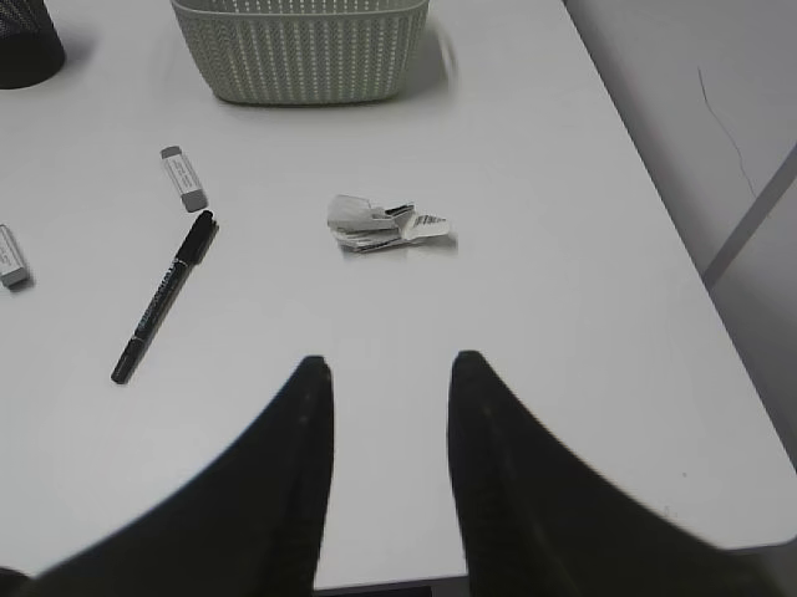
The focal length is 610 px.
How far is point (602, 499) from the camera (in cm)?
7.2
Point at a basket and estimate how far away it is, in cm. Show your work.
Location: (258, 50)
Endpoints: (191, 52), (414, 52)
Span in the image = 414 - 191 = 223 px
Real span ≈ 17.1 cm
Distance = focal length × real span / span in the image = 610 × 17.1 / 223 = 46.8 cm
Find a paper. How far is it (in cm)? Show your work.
Location: (364, 226)
Endpoints: (328, 220), (442, 236)
Span in the image = √((442 - 328)² + (236 - 220)²) = 115 px
Real span ≈ 7.9 cm
Distance = focal length × real span / span in the image = 610 × 7.9 / 115 = 41.9 cm
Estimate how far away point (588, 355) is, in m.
0.375
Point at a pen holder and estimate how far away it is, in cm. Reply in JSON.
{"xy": [31, 50], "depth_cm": 49.5}
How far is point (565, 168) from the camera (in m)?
0.476
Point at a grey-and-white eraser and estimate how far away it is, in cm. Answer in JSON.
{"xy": [183, 177], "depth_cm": 44.1}
